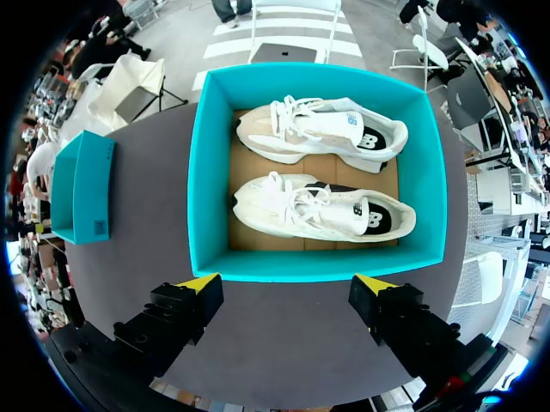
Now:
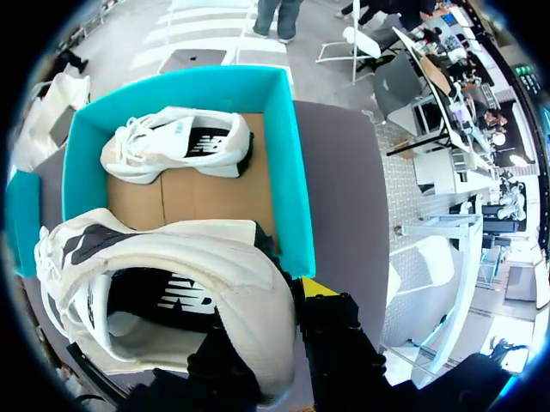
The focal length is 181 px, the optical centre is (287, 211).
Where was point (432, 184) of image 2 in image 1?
[491, 203]
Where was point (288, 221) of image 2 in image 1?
[422, 216]
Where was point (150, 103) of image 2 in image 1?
[304, 86]
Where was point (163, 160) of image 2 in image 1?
[343, 144]
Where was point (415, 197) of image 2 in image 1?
[474, 215]
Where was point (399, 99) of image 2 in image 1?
[471, 116]
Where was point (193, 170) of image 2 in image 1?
[338, 159]
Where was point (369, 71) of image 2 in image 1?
[440, 82]
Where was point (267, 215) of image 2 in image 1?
hidden
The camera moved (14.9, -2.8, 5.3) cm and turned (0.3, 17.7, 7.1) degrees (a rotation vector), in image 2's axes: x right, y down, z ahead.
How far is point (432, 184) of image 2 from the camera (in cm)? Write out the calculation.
In image 1: (491, 203)
Lens distortion: too large to triangulate
Depth by eye ≈ 150.4 cm
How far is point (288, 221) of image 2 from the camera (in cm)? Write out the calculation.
In image 1: (422, 216)
Lens distortion: too large to triangulate
Depth by eye ≈ 26.7 cm
